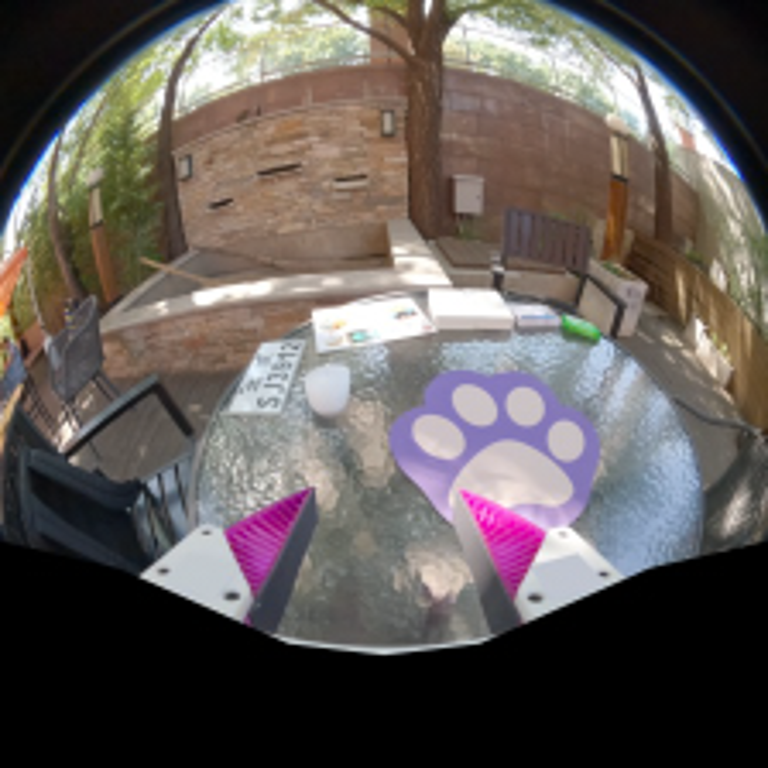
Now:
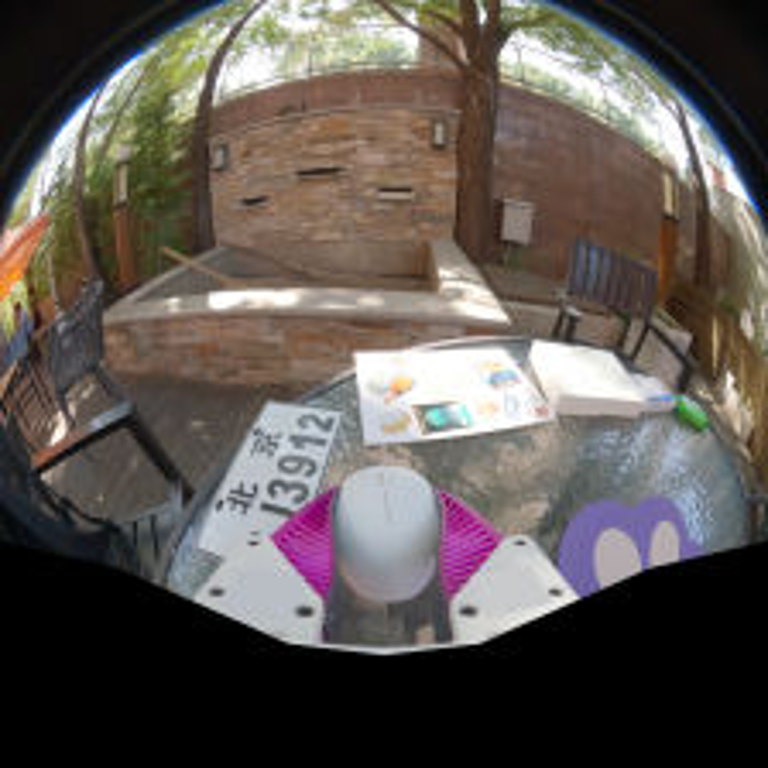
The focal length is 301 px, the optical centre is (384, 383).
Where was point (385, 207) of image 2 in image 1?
[343, 195]
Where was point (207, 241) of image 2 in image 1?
[179, 247]
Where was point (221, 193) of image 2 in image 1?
[189, 200]
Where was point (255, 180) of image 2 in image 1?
[220, 184]
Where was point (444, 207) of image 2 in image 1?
[397, 189]
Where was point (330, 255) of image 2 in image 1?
[296, 245]
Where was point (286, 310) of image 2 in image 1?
[262, 298]
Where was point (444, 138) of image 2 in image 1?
[392, 126]
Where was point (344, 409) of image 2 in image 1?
[307, 338]
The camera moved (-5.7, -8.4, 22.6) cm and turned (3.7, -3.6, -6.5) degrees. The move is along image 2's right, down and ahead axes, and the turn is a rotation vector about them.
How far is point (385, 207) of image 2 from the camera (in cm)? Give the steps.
In image 1: (343, 195)
Lens distortion: too large to triangulate
Depth by eye ≈ 250.7 cm
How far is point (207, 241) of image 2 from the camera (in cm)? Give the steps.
In image 1: (179, 247)
Lens distortion: too large to triangulate
Depth by eye ≈ 275.7 cm
